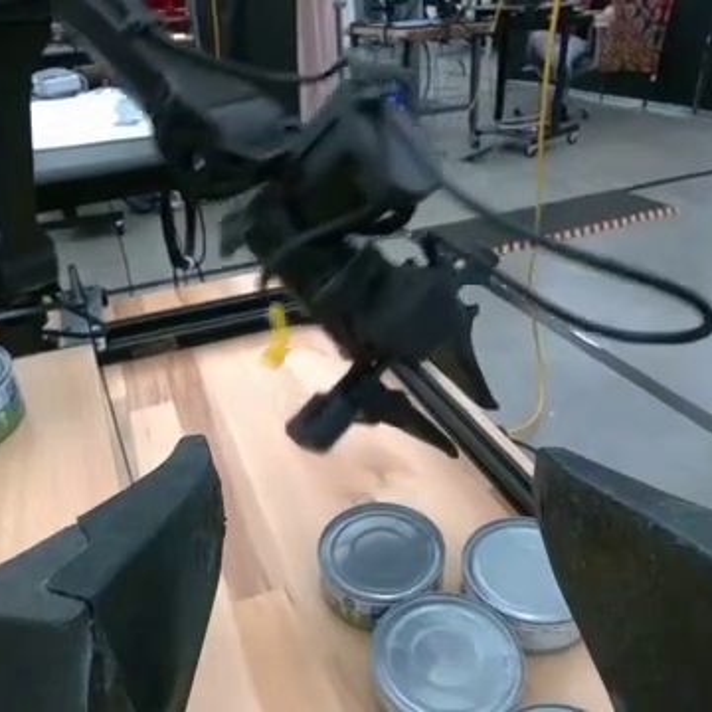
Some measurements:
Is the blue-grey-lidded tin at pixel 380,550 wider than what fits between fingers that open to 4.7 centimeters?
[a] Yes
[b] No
[a]
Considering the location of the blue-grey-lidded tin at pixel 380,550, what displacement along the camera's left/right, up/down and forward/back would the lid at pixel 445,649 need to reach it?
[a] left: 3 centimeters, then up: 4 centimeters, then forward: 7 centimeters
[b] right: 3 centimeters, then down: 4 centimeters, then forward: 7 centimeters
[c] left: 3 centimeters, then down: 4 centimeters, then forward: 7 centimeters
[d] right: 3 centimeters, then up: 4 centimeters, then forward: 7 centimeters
[a]
